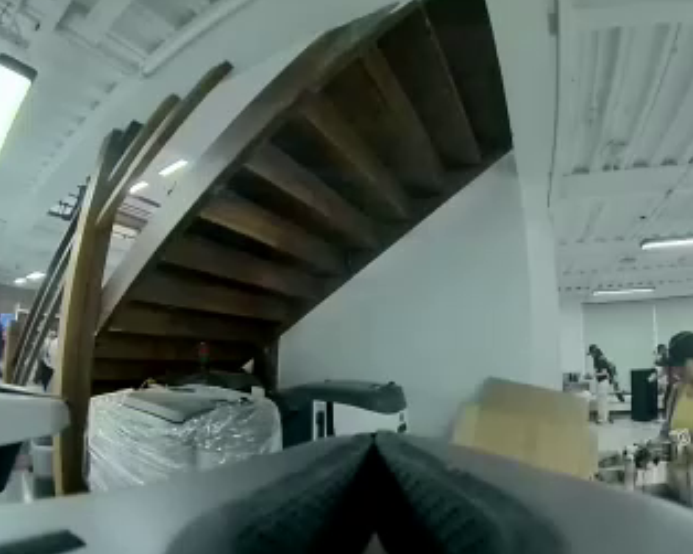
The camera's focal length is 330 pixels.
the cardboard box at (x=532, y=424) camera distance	3.7 ft.
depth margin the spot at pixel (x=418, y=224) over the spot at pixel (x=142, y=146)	2.1 ft.
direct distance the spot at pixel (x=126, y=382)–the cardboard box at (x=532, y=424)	7.2 ft.
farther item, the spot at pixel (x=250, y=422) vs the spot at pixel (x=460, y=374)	The spot at pixel (x=460, y=374).
